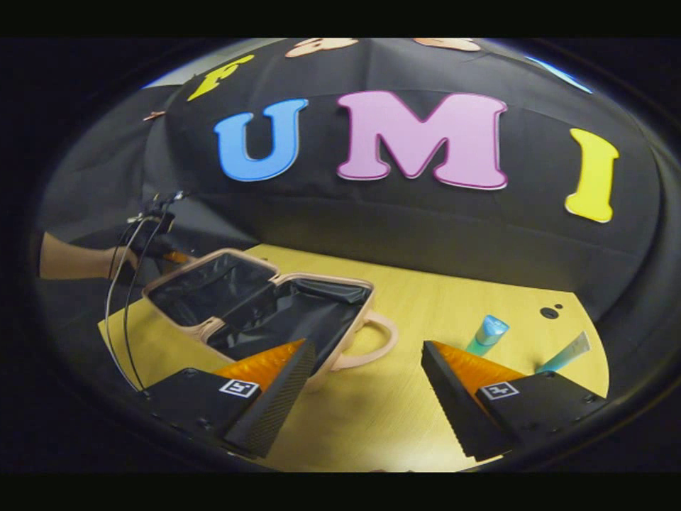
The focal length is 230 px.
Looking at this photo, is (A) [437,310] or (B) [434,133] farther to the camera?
(A) [437,310]

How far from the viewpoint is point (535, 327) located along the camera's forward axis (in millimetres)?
347

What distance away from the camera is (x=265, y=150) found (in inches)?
20.76

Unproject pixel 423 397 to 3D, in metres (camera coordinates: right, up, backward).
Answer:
(0.119, -0.243, -0.263)

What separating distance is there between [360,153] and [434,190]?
0.189m

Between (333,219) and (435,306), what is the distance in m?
0.356

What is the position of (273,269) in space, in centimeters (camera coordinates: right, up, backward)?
(-15.7, -3.6, -51.4)

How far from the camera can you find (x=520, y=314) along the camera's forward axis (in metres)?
0.402

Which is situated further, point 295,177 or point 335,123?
point 295,177

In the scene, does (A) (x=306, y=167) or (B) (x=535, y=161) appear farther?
(A) (x=306, y=167)

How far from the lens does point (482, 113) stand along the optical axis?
1.013ft

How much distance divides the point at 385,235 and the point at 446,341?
32.2cm

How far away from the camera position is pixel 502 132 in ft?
1.017

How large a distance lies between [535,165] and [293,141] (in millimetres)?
568

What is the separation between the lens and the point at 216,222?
71.3 cm

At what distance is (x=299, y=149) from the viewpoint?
501 mm

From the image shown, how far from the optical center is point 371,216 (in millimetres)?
543

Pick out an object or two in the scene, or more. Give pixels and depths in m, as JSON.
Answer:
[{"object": "tubes", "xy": [489, 334], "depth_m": 0.229}]
